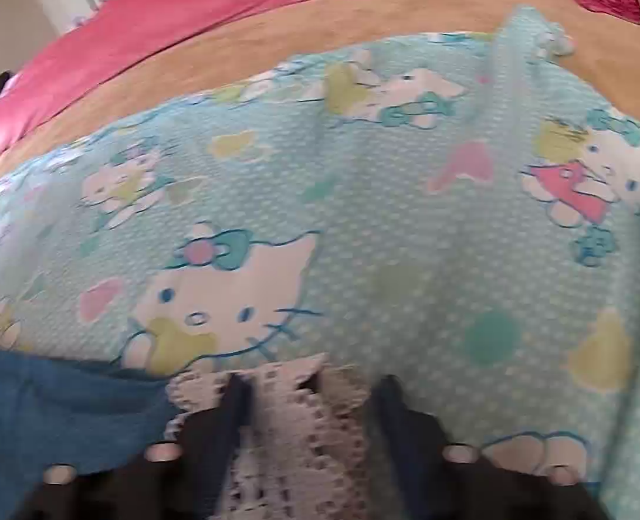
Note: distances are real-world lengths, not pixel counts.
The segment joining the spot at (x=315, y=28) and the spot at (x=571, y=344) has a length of 0.433 m.
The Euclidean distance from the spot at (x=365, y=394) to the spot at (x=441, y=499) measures 0.052 m.
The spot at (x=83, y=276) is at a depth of 0.203 m.
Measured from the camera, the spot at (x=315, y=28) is 0.383 m away.
